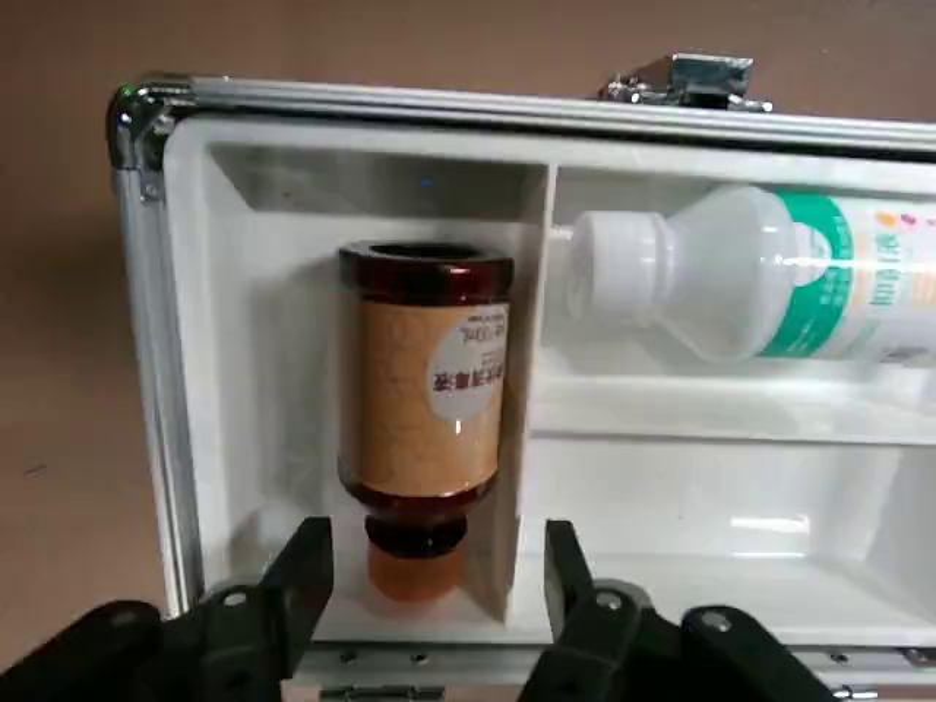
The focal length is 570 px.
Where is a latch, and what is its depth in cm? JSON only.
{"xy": [680, 79], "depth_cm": 11.9}
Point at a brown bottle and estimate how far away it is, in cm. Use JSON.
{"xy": [424, 306], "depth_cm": 12.8}
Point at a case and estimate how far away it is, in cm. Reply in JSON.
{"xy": [765, 486], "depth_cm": 19.7}
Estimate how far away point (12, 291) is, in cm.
24.1
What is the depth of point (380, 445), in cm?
14.1
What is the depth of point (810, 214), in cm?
13.2
